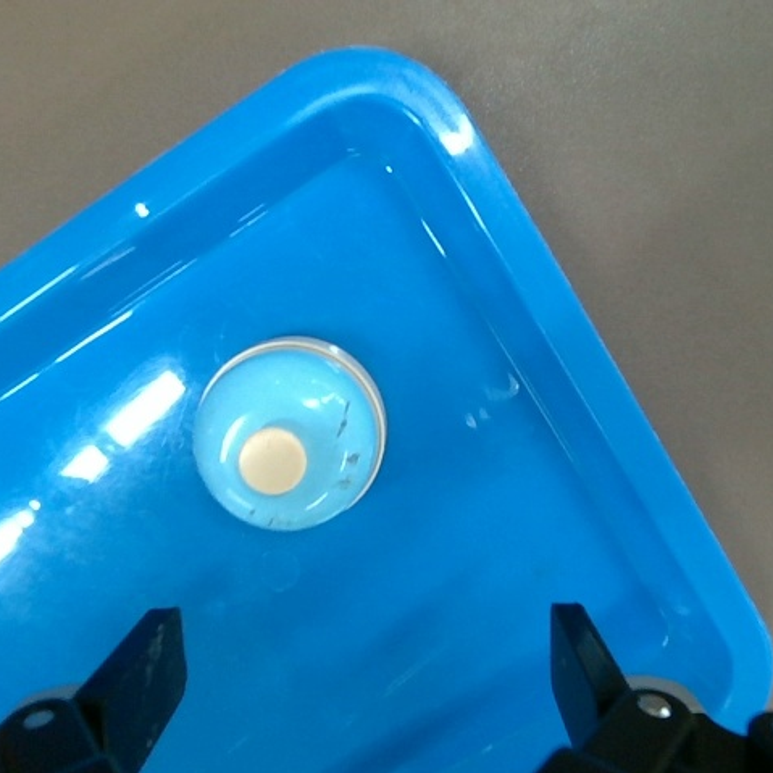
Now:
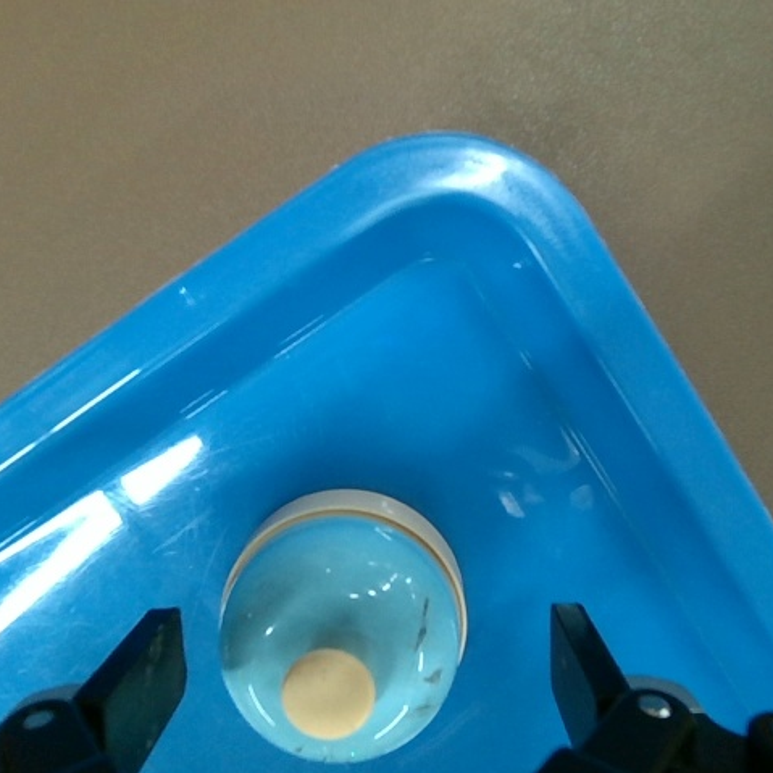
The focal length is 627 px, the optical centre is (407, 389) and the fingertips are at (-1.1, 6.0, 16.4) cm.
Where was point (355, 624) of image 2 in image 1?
[294, 415]
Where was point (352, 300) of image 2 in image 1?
[299, 187]
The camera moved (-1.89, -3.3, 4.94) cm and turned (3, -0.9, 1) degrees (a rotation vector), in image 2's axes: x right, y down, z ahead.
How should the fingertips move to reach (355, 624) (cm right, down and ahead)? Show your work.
In image 1: (294, 415)
Lens distortion: small
Corrected for the turn = (294, 415) rotated by (-3, 0.9, -1) degrees = (305, 450)
Disparity in y = 450 - 624 = -174 px
Pixels from centre = 450 - 389 = 61 px
Depth = (focal length · move down - pixels from centre · move ahead) / disparity = (627 · (-3.3) - 61 · 4.94) / (-174) = (-2069.1 - 301.34) / (-174) = -2370.44 / (-174) = 13.6 cm
Right of the camera = (x - centre x) · depth / focal length = (355 - 407) · 13.6 / 627 = -1.1 cm
Down from the camera = (y - centre y) · depth / focal length = (624 - 389) · 13.6 / 627 = 5.1 cm
Offset = (right, down, depth) - fingertips = (-1.1, 5.1, 13.6) - (-1.1, 6.0, 16.4) = (0.0, -0.9, -2.8) cm
Between the fingers? maybe
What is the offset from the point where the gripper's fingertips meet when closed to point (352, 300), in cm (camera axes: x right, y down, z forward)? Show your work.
In image 1: (299, 187)
Lens distortion: small
Corrected for the turn = (299, 187) rotated by (-3, 0.9, -1) degrees = (308, 225)
Disparity in y = 225 - 300 = -75 px
Pixels from centre = 225 - 389 = -164 px
Depth = (focal length · move down - pixels from centre · move ahead) / disparity = (627 · (-3.3) - (-164) · 4.94) / (-75) = (-2069.1 - (-810.16)) / (-75) = -1258.94 / (-75) = 16.8 cm
Right of the camera = (x - centre x) · depth / focal length = (352 - 407) · 16.8 / 627 = -1.5 cm
Down from the camera = (y - centre y) · depth / focal length = (300 - 389) · 16.8 / 627 = -2.4 cm
Offset = (right, down, depth) - fingertips = (-1.5, -2.4, 16.8) - (-1.1, 6.0, 16.4) = (-0.4, -8.4, 0.4) cm
Between the fingers? no
